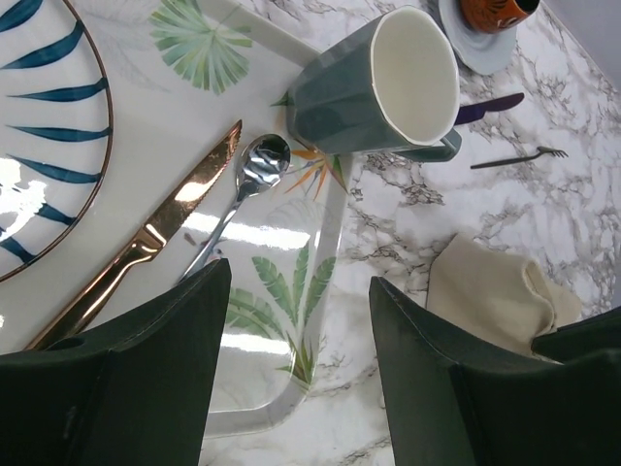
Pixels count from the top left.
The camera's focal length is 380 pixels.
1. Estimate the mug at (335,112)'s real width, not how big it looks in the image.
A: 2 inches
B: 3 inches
B
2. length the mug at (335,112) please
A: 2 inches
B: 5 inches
B
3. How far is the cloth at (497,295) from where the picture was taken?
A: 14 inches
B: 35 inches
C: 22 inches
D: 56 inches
A
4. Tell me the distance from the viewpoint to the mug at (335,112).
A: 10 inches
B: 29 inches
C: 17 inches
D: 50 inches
A
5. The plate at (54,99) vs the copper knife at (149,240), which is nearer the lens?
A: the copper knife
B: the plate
B
